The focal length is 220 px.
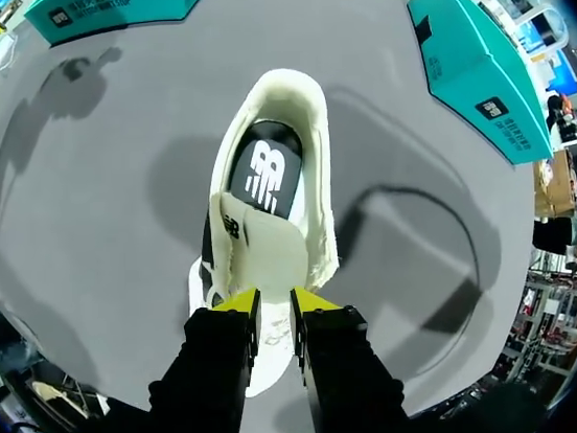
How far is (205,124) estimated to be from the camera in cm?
21.1

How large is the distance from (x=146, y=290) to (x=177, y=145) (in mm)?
162

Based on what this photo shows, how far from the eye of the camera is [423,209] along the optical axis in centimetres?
25.8

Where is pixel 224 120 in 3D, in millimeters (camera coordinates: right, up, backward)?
(-68, 102, -214)

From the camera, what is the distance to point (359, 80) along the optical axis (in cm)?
24.3

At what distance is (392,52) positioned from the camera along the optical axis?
0.256m

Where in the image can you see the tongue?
(270, 251)

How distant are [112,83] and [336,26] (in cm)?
33.5

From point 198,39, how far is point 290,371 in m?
0.444

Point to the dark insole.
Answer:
[266, 172]

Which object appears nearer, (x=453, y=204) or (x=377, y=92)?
(x=377, y=92)

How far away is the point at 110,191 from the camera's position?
7.50 inches

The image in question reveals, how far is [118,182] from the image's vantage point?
19.3 centimetres

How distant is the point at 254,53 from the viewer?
21.9 cm

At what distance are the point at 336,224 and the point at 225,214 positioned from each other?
0.142 metres

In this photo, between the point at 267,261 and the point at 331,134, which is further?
the point at 331,134

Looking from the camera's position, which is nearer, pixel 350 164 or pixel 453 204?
pixel 350 164

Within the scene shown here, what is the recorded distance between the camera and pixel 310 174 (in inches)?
6.00

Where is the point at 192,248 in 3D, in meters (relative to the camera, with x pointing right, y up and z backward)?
(-0.097, -0.033, -0.209)
